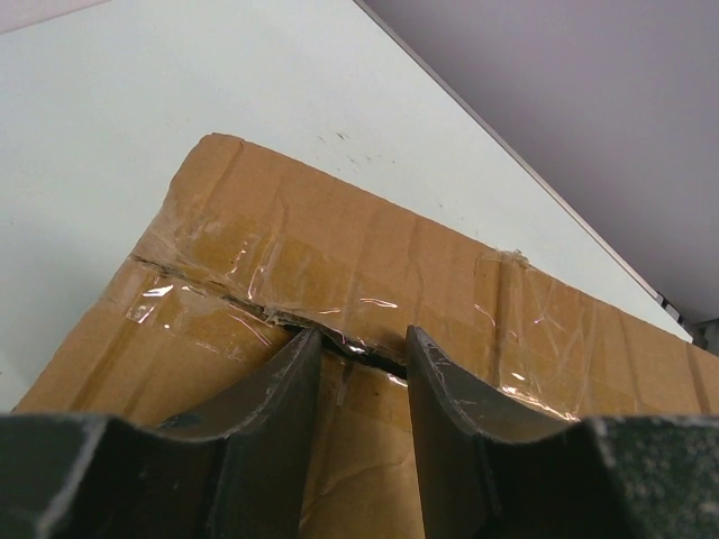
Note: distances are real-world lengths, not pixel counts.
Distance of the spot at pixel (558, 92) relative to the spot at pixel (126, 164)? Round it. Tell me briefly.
49 centimeters or so.
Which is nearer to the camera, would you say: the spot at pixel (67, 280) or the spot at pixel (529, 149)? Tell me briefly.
The spot at pixel (67, 280), I think.
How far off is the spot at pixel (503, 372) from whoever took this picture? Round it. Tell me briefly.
16 centimeters from the camera.
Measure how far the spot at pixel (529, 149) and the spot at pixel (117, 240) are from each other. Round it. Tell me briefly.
Just about 52 centimeters.
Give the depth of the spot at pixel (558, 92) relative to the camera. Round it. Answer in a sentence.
I'd say 53 centimeters.
